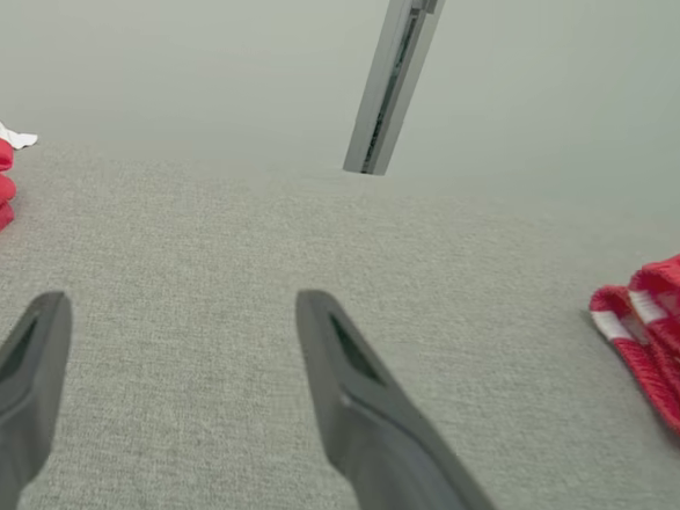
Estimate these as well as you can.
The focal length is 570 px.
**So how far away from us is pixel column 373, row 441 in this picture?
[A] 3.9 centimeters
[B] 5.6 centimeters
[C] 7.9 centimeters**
C

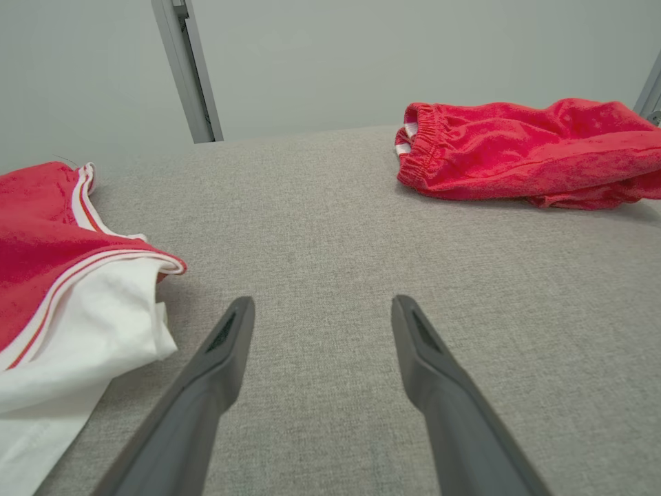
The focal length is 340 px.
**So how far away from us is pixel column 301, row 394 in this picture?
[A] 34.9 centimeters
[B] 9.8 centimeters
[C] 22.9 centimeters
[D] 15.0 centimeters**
D

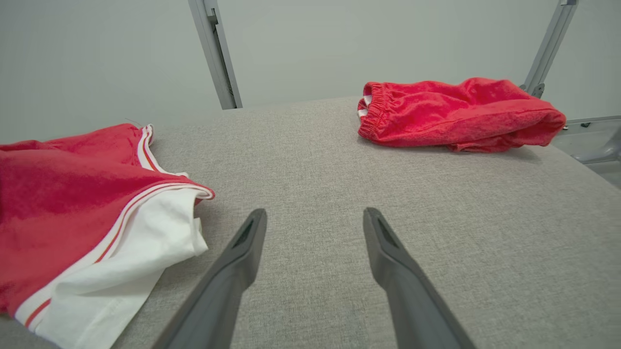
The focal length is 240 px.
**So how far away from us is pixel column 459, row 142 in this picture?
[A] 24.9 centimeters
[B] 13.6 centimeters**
A

